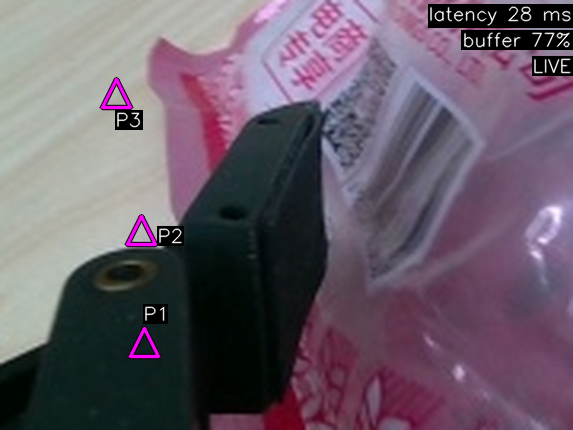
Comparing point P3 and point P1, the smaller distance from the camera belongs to point P1.
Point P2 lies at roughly 18.8 cm from the camera.
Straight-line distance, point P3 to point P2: 4.4 cm.
